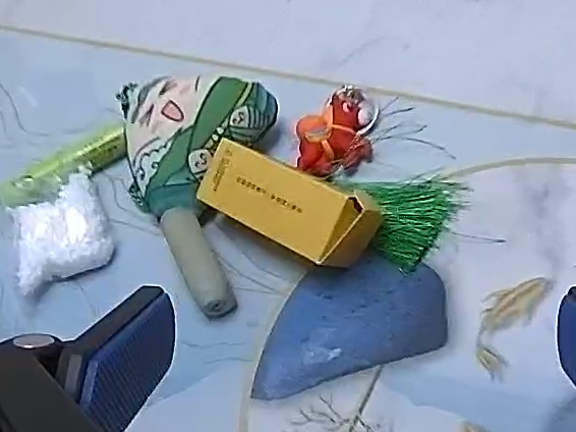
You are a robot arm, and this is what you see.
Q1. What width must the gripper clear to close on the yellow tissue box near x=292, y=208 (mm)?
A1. 31 millimeters.

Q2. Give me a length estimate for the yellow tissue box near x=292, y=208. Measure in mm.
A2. 79 millimeters.

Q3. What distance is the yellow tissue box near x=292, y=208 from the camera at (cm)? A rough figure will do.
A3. 32 centimeters.

